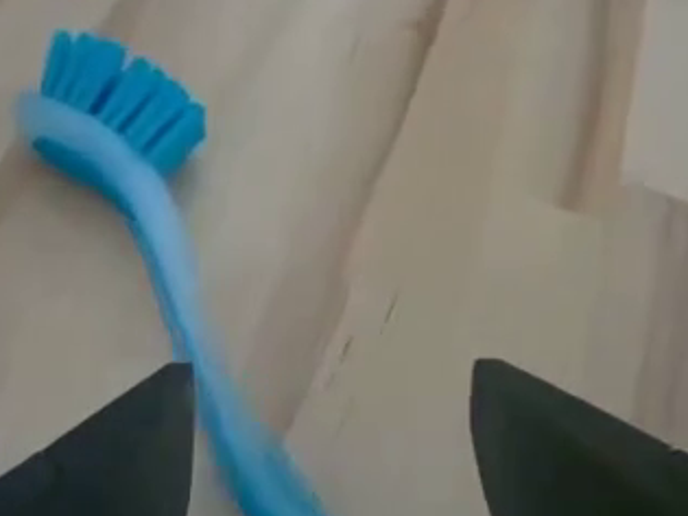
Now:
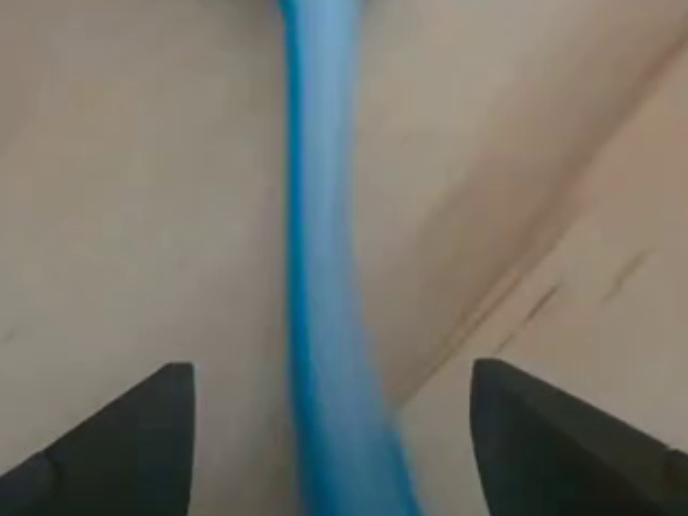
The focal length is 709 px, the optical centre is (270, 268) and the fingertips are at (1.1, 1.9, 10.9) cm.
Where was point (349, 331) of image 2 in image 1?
[237, 403]
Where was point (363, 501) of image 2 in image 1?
[277, 503]
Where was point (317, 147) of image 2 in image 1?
[184, 306]
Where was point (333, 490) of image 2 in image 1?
[261, 505]
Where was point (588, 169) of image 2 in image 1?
[351, 251]
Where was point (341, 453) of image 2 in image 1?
[255, 477]
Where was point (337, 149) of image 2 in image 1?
[197, 302]
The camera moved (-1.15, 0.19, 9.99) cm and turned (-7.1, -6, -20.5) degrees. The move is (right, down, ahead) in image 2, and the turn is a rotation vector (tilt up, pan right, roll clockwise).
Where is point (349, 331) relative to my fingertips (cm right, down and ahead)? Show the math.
Match in image 1: (237, 403)
Lens distortion: small
Without the rotation = (237, 403) rotated by (7.1, 6, 20.5) degrees = (281, 309)
Disparity in x = 281 - 349 = -68 px
Pixels from centre = 281 - 270 = 11 px
Depth = (focal length × move right - pixels from centre × move ahead) / disparity = (709 × (-1.15) - 11 × 9.99) / (-68) = (-815.35 - 109.89) / (-68) = -925.24 / (-68) = 13.6 cm
Right of the camera = (x - centre x) × depth / focal length = (349 - 270) × 13.6 / 709 = 1.5 cm
Down from the camera = (y - centre y) × depth / focal length = (331 - 268) × 13.6 / 709 = 1.2 cm
From the fingertips = (right, down, depth) - fingertips = (1.5, 1.2, 13.6) - (1.1, 1.9, 10.9) = (0.4, -0.7, 2.7) cm
Between the fingers? no
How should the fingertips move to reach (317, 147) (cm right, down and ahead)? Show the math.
Match in image 1: (184, 306)
Lens distortion: small
Without the rotation = (184, 306) rotated by (7.1, 6, 20.5) degrees = (265, 201)
Disparity in y = 201 - 147 = 54 px
Pixels from centre = 201 - 268 = -67 px
Depth = (focal length × move down - pixels from centre × move ahead) / disparity = (709 × 0.19 - (-67) × 9.99) / 54 = (134.71 - (-669.33)) / 54 = 804.04 / 54 = 14.9 cm
Right of the camera = (x - centre x) × depth / focal length = (317 - 270) × 14.9 / 709 = 1.0 cm
Down from the camera = (y - centre y) × depth / focal length = (147 - 268) × 14.9 / 709 = -2.5 cm
From the fingertips = (right, down, depth) - fingertips = (1.0, -2.5, 14.9) - (1.1, 1.9, 10.9) = (-0.1, -4.4, 4.0) cm
Between the fingers? no
